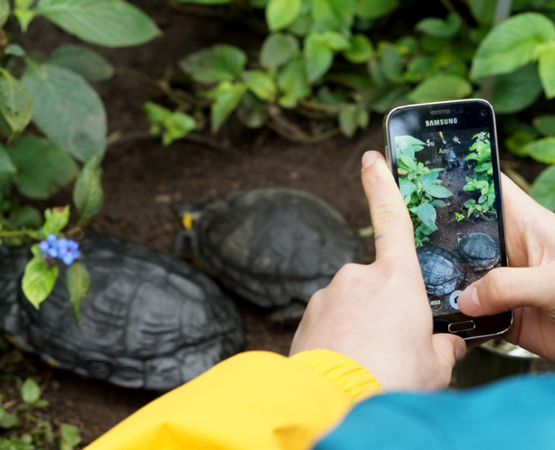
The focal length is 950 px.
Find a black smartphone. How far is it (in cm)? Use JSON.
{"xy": [451, 203], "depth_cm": 57.9}
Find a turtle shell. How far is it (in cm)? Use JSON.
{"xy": [273, 244], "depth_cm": 101.9}
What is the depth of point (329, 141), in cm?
119.5
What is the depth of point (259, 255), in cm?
102.2
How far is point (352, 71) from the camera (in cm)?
120.5
